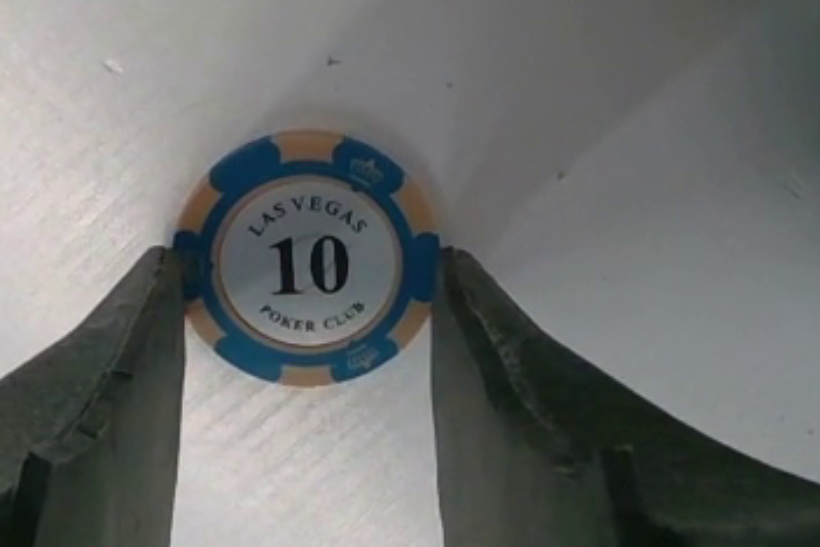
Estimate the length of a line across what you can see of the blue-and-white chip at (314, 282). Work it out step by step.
Real span ≈ 3.9 cm
Edge pixels: (283, 135), (336, 381)
Apparent span = √((336 − 283)² + (381 − 135)²) = 252 px
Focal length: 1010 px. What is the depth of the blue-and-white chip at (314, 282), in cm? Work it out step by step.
Depth = focal length × real span / apparent span = 1010 × 3.9 / 252 = 15.6 cm
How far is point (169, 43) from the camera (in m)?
0.144
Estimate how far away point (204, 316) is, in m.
0.151
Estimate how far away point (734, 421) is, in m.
0.160
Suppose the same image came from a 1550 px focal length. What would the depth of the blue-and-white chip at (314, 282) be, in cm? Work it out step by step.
Depth = focal length × real span / apparent span = 1550 × 3.9 / 252 = 24.0 cm
